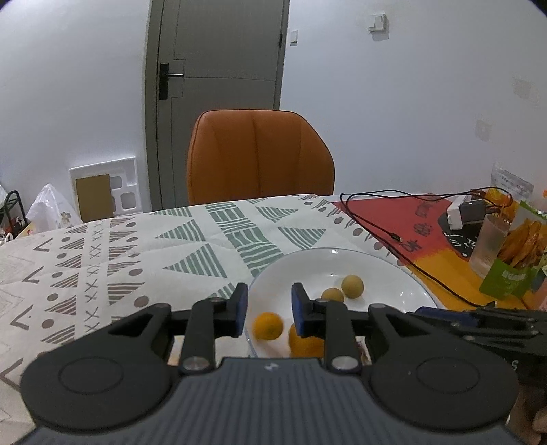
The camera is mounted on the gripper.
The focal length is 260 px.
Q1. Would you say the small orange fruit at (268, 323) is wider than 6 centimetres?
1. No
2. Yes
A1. 1

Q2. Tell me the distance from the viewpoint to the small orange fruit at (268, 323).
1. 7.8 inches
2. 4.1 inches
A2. 1

